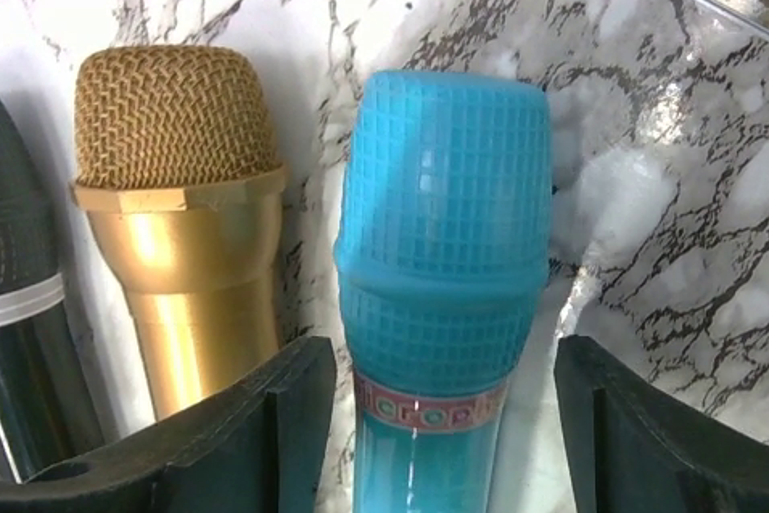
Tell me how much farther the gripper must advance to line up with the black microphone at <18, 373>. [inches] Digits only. 0.8
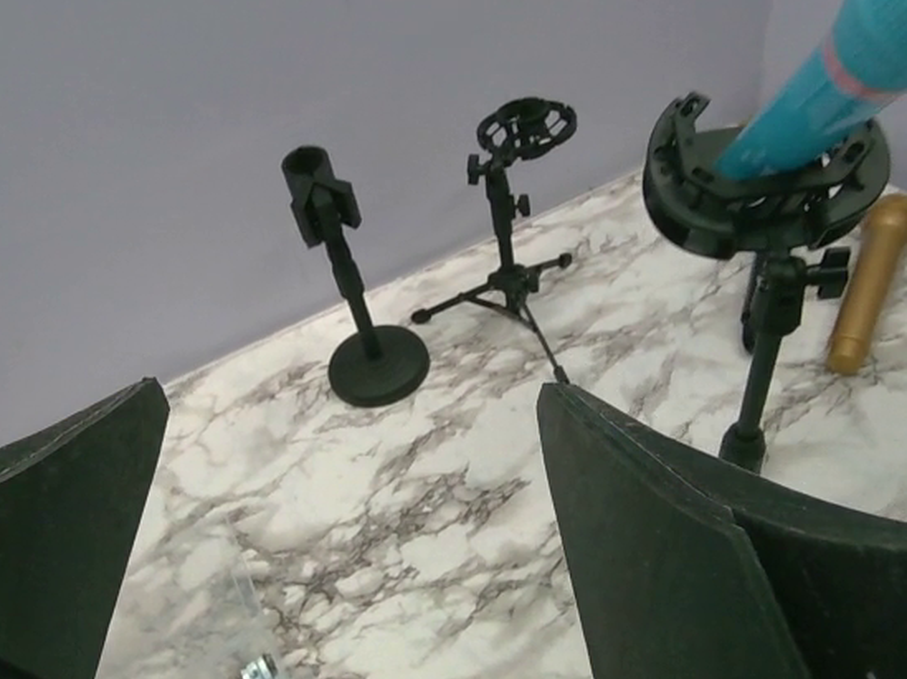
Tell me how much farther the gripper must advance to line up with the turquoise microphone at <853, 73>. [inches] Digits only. 4.6
